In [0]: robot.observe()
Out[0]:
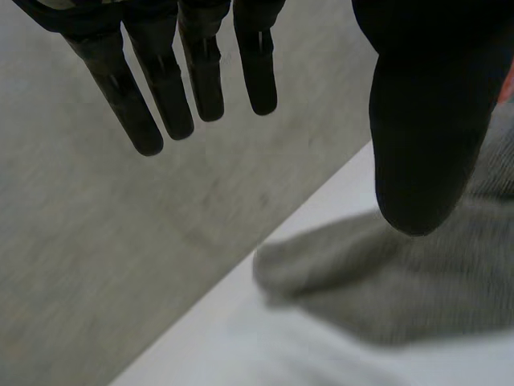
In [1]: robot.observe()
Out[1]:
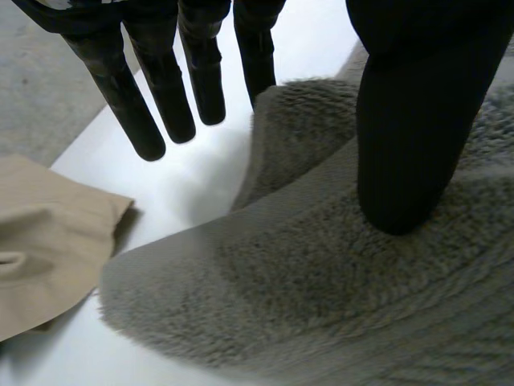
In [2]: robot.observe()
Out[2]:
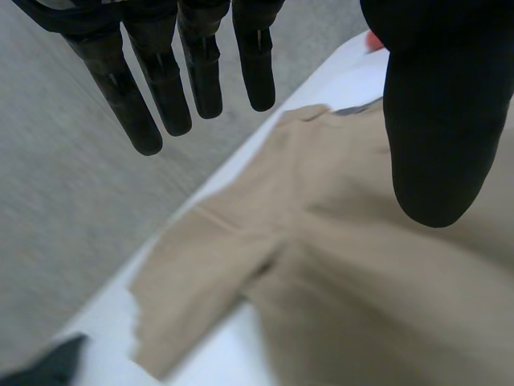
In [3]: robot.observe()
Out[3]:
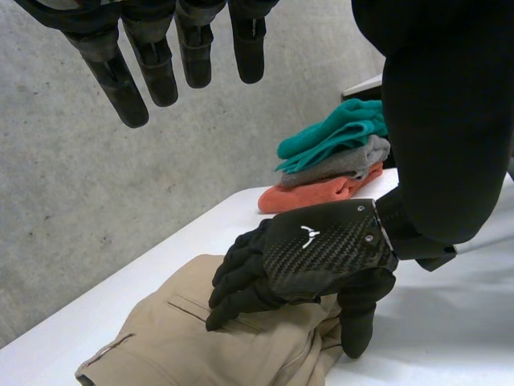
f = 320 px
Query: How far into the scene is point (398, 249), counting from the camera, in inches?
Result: 8.9 inches
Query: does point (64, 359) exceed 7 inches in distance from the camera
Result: yes
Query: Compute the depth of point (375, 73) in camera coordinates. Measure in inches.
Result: 85.0 inches
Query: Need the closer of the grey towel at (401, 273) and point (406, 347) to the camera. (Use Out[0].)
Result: point (406, 347)
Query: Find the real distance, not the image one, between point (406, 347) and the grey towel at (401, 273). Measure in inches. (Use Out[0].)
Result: 3.4 inches
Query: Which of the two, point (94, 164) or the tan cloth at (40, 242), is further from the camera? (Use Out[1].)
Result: point (94, 164)
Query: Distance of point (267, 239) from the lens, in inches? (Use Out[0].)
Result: 27.7 inches
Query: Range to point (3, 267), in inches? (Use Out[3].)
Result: 21.2 inches
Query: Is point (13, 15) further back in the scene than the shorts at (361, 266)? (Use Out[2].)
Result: yes
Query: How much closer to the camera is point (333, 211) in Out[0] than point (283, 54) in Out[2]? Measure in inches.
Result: 10.0 inches
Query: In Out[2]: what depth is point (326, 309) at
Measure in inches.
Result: 9.8 inches
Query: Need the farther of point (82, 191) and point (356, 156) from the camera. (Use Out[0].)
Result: point (356, 156)
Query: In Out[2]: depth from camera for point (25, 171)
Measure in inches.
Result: 23.1 inches
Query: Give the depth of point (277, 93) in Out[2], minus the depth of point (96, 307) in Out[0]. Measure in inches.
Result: 11.4 inches
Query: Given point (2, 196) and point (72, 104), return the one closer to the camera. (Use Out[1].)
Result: point (2, 196)
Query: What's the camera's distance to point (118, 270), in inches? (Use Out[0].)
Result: 22.9 inches
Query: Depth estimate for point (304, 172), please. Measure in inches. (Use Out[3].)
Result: 24.9 inches
